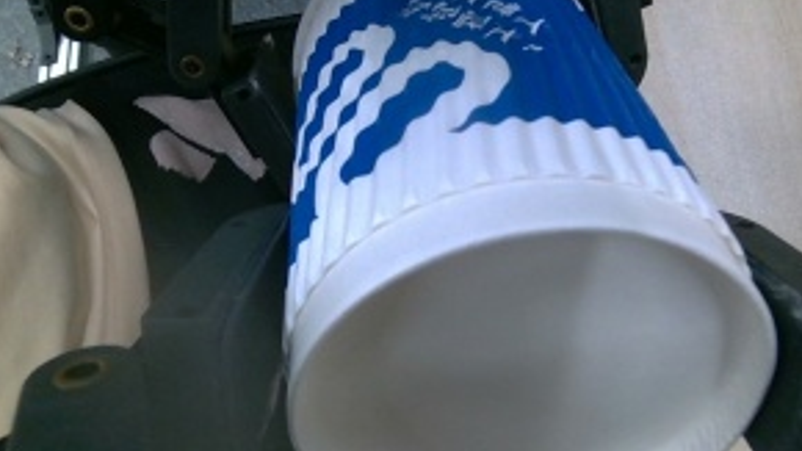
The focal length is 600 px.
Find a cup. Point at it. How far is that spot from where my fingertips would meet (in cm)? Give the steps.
Where the fingertips would meet: at (477, 253), depth: about 11.2 cm
Cup: at (532, 347), depth: about 6.9 cm
Forward = object depth - fingertip depth = 6.9 - 11.2 = -4.3 cm
Right of the fingertips: about 0.3 cm
Down from the fingertips: about 0.8 cm
Straight-line distance = sqrt(forward^2 + right^2 + down^2) = sqrt((-4.3)^2 + 0.3^2 + 0.8^2) = 4.4 cm
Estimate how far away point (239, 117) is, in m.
0.128
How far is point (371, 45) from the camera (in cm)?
8.2
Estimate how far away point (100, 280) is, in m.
0.279
